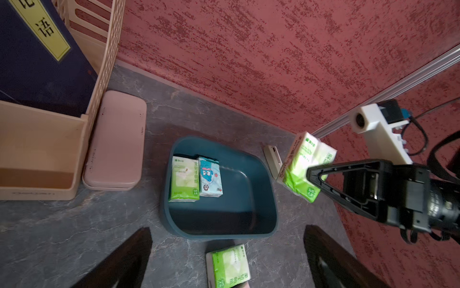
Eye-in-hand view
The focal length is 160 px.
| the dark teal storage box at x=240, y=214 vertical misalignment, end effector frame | down 21 cm |
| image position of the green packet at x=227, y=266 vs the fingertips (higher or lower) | lower |
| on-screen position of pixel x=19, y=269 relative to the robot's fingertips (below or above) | below |
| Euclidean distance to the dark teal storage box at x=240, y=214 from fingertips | 29 cm |
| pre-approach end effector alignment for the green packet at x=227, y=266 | left 0 cm, down 21 cm |
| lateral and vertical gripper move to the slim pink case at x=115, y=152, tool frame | left 17 cm, down 4 cm |
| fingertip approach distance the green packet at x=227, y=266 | 9 cm |
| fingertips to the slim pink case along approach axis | 15 cm |
